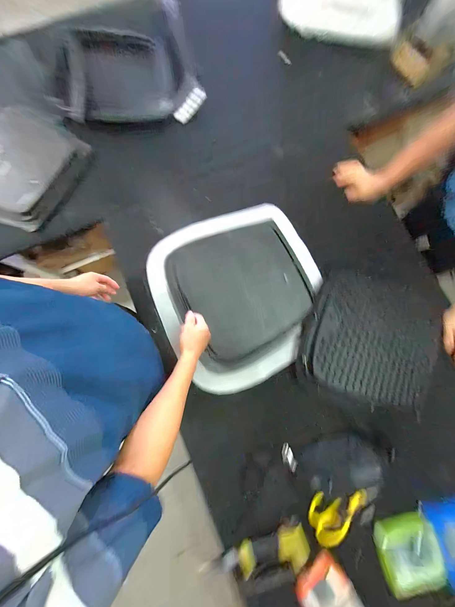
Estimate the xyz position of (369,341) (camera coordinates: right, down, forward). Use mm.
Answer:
(430, 116, 639)

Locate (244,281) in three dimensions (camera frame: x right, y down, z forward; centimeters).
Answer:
(6.2, -8.1, 75.9)

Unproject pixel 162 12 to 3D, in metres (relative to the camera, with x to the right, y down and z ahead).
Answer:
(-0.279, -1.243, 0.904)

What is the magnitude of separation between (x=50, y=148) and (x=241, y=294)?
0.955m

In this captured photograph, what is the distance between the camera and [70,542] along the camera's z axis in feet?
0.635

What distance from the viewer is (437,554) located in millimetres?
538

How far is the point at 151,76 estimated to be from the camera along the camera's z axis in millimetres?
1118

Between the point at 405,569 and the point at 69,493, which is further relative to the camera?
the point at 405,569

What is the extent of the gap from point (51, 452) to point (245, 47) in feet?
5.140

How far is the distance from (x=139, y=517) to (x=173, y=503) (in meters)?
0.480

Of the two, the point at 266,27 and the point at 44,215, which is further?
the point at 266,27

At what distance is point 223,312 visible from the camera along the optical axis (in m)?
0.761

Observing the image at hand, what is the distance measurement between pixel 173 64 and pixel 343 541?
2043 millimetres

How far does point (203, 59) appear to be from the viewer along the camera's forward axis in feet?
3.624

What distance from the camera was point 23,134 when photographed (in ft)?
2.641

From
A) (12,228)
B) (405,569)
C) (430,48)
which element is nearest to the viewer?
(405,569)

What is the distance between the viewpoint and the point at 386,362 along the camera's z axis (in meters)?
0.641

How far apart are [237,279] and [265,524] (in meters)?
0.717

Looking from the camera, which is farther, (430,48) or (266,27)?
(266,27)

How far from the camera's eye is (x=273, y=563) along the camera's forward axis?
55.2cm

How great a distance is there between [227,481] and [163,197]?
1.131 m

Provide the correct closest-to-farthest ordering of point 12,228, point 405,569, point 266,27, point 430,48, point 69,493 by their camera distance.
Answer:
1. point 69,493
2. point 405,569
3. point 12,228
4. point 430,48
5. point 266,27

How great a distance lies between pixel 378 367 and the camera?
637 millimetres
